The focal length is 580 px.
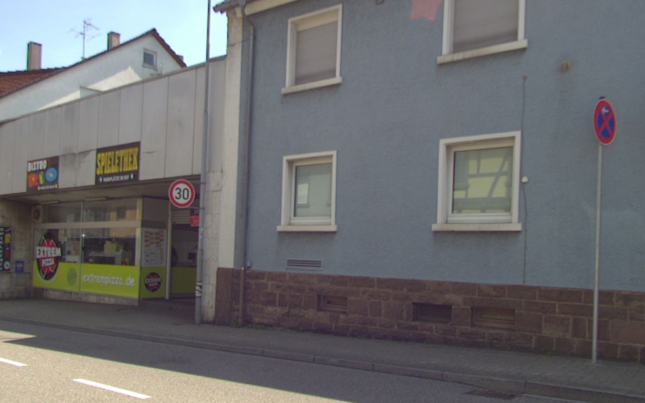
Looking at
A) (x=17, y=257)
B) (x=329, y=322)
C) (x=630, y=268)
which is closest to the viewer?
(x=630, y=268)

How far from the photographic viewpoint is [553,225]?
865 cm

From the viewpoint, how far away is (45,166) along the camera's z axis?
58.1 feet

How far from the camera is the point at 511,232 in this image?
29.5 feet

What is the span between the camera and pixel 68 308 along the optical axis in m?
16.6

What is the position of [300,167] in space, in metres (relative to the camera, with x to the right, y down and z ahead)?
(-0.45, -0.66, 11.74)

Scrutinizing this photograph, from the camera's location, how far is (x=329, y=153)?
11.0 m

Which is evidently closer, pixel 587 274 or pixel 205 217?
pixel 587 274

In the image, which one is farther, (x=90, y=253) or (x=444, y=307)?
(x=90, y=253)

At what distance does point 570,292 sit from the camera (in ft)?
27.5

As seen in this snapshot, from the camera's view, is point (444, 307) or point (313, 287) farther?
point (313, 287)

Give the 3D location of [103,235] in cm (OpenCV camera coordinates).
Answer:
(-800, 121, 2065)

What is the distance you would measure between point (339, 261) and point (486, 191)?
285 cm

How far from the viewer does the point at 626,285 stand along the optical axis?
26.4 feet

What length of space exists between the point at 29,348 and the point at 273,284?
4.58m

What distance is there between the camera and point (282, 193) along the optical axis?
11602 mm

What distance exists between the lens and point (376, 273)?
10.2m

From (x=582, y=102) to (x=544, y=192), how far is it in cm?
130

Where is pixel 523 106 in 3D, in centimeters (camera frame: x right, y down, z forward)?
(300, -138, 910)

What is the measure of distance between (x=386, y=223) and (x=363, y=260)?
799 mm

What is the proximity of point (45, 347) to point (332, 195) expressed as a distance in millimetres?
5702

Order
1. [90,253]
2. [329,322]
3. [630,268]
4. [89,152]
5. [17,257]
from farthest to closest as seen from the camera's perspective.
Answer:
1. [90,253]
2. [17,257]
3. [89,152]
4. [329,322]
5. [630,268]

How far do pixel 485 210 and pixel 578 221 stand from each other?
143 cm
